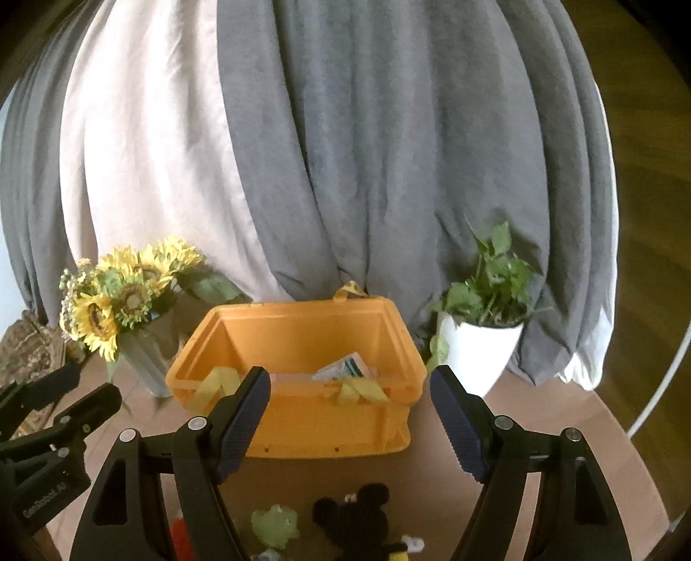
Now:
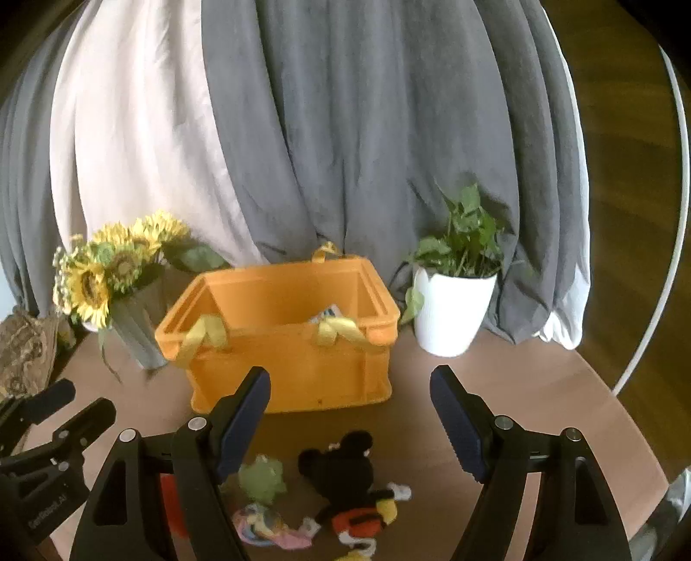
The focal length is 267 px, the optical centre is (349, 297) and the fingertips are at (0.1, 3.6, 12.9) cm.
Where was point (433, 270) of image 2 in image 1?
[461, 318]
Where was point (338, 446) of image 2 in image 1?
[355, 498]
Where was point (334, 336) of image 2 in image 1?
[356, 398]
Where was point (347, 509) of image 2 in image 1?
[360, 559]
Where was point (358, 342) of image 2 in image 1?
[380, 401]
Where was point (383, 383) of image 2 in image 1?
[402, 433]
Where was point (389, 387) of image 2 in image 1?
[408, 436]
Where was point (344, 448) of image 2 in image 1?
[360, 501]
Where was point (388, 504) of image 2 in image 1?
[401, 555]
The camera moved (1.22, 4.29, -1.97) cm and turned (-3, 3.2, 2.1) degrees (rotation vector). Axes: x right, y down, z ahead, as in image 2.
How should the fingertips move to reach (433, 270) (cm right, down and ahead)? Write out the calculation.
In image 1: (461, 318)
Lens distortion: too large to triangulate
Depth by eye ≈ 35.7 cm
Right of the camera ≈ 11.8 cm
Down from the camera ≈ -3.7 cm
Offset = (right, down, depth) − fingertips = (11.8, -3.7, 35.7) − (0.1, 3.6, 12.9) = (11.7, -7.3, 22.8) cm
Would closing now pinch that exact spot? no
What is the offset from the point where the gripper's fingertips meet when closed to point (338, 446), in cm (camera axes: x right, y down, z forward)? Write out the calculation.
In image 1: (355, 498)
Lens distortion: too large to triangulate
Depth by eye ≈ 25.7 cm
Right of the camera ≈ -1.1 cm
Down from the camera ≈ 16.2 cm
Offset = (right, down, depth) − fingertips = (-1.1, 16.2, 25.7) − (0.1, 3.6, 12.9) = (-1.2, 12.6, 12.8) cm
Would closing now pinch that exact spot? no
